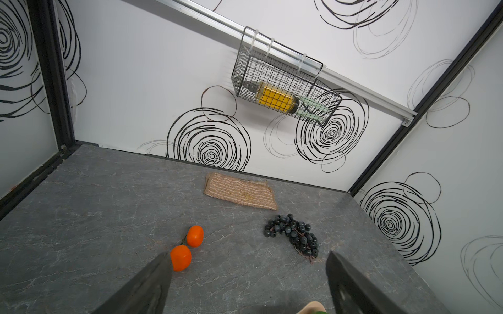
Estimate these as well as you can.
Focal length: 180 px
L/R offset to the orange located at (180,253): Left by 13.3 centimetres
TCP to the orange located at (180,253) along tool axis: 17.2 centimetres
